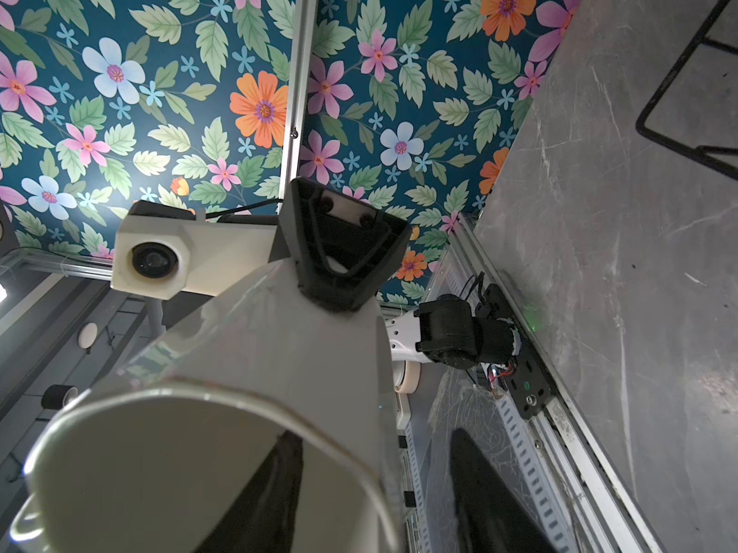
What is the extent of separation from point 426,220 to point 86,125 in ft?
2.248

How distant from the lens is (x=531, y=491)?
1.328 feet

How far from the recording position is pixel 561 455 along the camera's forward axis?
372 millimetres

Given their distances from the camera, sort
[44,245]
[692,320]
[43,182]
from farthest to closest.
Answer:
[44,245]
[43,182]
[692,320]

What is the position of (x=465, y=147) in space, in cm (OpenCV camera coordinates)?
(19.8, -24.7, 62.5)

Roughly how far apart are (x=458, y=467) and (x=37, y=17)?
0.784 meters

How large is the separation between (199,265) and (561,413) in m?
0.422

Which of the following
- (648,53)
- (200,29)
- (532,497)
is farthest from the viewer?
(200,29)

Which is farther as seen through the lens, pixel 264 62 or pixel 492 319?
pixel 264 62

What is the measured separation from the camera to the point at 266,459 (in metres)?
0.078

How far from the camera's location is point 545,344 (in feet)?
1.376

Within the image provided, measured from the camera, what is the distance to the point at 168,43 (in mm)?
498

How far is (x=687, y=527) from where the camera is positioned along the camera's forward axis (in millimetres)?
254

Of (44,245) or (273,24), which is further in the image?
(44,245)

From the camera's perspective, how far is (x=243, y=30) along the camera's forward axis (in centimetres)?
49.5

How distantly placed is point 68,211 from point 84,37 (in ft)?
1.102

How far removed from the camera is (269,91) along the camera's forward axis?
547 millimetres

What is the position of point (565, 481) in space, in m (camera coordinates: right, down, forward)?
(0.227, 0.222, 0.363)

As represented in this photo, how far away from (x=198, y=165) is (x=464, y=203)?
1.858 feet

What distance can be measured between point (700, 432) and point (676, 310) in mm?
94

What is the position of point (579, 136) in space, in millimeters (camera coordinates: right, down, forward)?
(281, -176, 406)

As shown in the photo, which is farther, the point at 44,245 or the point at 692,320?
the point at 44,245

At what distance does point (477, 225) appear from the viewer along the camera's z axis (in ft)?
2.064
